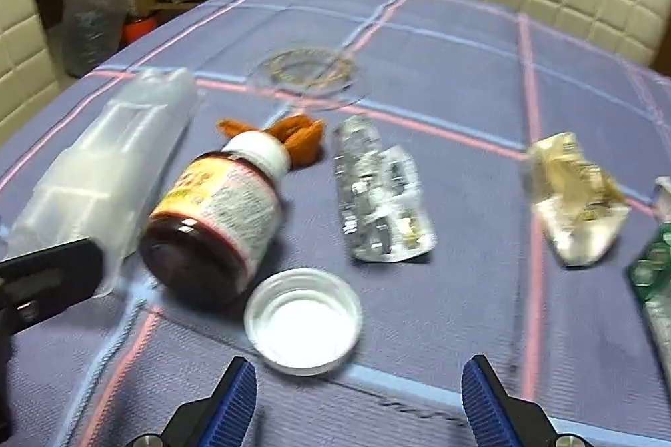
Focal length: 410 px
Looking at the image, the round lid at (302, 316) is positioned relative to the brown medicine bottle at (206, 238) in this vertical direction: down.
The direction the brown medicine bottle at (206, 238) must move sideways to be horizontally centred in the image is right.
